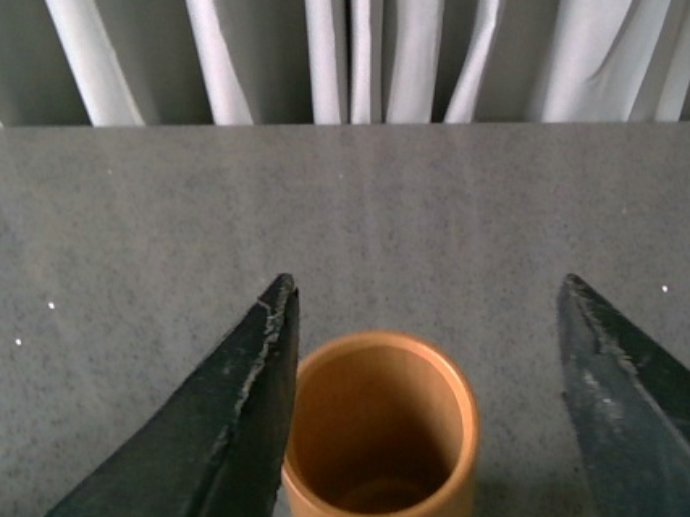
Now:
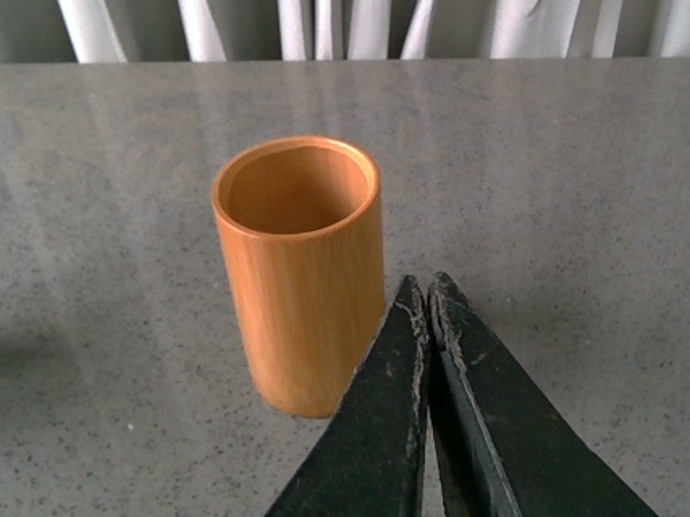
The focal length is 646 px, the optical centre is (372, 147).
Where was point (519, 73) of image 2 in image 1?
[578, 143]
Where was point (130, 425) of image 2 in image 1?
out of view
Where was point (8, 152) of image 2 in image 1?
[20, 251]
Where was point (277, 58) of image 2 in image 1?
[308, 122]
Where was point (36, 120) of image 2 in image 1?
[48, 206]
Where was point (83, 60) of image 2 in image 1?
[97, 123]
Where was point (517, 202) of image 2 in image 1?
hidden
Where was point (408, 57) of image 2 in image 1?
[453, 120]
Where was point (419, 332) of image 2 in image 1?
on the gripper
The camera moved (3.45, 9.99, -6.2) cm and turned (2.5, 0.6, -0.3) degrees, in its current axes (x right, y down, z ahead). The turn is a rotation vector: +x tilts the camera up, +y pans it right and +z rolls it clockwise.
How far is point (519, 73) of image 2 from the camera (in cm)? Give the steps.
Same point in image 1: (578, 143)
Lens distortion: small
With the camera's turn undone = (578, 143) rotated by (-2.5, -0.6, 0.3) degrees = (571, 172)
Parallax in y = 172 − 73 = 99 px
Pixels from centre = 172 − 147 = 25 px
Depth = (focal length × move down − pixels from centre × move ahead) / parallax = (646 × 9.99 − 25 × (-6.2)) / 99 = (6453.54 − (-155)) / 99 = 6608.54 / 99 = 66.8 cm
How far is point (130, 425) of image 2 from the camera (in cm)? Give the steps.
Same point in image 1: out of view, so can't triangulate
Depth by eye ≈ 34.6 cm
